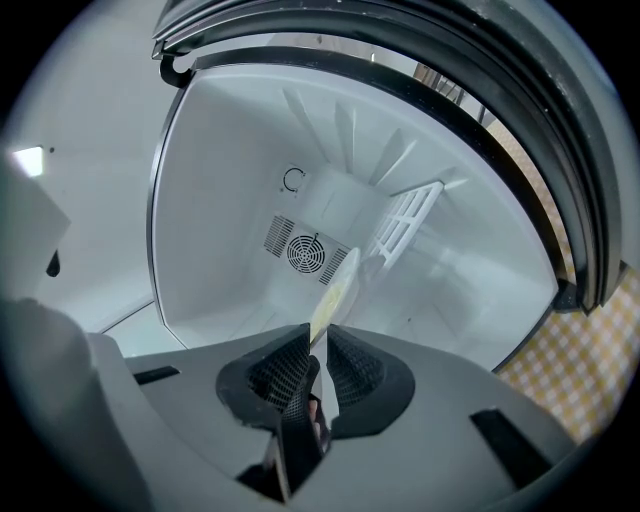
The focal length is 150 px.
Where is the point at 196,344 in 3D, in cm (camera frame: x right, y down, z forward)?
(-22.0, 16.3, 19.9)

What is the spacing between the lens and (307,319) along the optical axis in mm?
356

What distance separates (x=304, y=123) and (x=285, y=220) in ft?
0.671

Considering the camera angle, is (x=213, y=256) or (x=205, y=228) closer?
(x=205, y=228)

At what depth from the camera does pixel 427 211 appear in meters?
0.098

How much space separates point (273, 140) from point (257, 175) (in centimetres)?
6.5

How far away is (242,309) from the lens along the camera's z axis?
316mm

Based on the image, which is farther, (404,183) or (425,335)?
(425,335)

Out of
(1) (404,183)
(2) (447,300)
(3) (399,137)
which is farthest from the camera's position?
(2) (447,300)

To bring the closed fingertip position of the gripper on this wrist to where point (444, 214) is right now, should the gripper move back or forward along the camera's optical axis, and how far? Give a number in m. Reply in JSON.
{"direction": "forward", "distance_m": 0.033}

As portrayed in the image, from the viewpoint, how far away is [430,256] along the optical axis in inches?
10.04

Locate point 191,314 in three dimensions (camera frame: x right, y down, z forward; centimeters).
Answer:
(-25.1, 12.1, 23.0)

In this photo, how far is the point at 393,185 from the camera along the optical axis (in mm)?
167

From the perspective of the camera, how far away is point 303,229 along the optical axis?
301 millimetres

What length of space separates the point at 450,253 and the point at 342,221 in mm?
216

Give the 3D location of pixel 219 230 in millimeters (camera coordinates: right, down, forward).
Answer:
(-168, -37, 224)

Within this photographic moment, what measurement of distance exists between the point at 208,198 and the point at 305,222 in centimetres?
17.5

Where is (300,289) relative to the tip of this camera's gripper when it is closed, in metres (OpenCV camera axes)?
(-0.039, 0.032, 0.235)

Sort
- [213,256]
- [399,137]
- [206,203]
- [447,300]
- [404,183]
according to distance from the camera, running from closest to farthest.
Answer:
[399,137] < [404,183] < [206,203] < [447,300] < [213,256]

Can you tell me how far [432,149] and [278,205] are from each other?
0.281 metres

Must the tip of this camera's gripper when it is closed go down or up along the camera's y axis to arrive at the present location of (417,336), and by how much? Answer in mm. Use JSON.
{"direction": "down", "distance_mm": 98}

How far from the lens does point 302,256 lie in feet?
1.021

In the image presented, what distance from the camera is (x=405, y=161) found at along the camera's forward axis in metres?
0.096

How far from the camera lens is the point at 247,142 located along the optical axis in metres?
0.171

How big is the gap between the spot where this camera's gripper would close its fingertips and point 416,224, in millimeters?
109

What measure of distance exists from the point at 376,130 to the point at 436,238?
247 mm

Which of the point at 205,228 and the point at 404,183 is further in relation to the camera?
the point at 205,228
